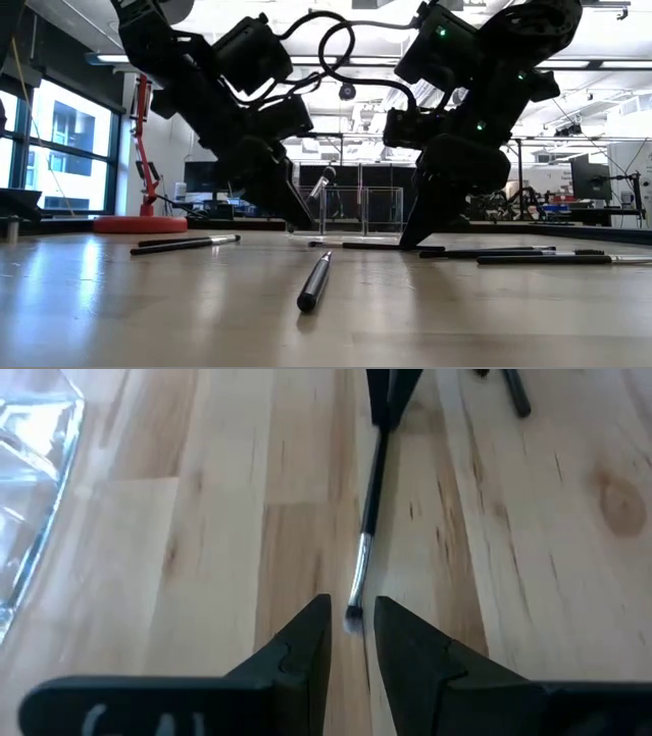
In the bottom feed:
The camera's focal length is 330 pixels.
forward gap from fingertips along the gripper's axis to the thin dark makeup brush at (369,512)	4.5 centimetres
